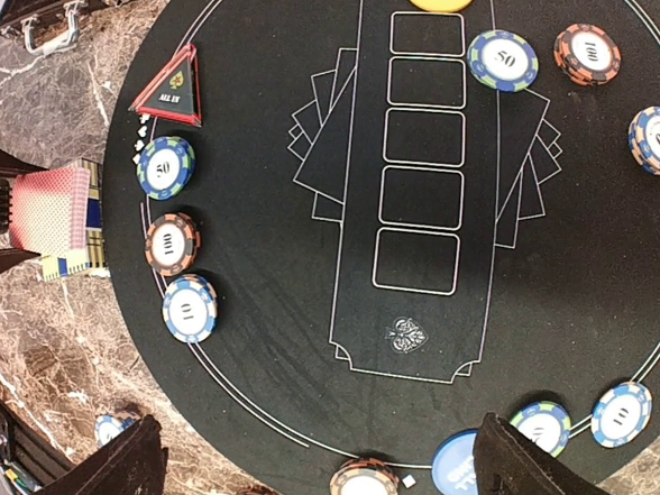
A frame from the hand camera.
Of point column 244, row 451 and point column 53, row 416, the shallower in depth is point column 244, row 451.
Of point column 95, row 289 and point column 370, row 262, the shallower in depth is point column 370, row 262.
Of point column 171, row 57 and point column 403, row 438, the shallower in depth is point column 403, row 438.
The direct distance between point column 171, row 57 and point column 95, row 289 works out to 0.193 metres.
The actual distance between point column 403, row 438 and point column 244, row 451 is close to 0.107 metres.
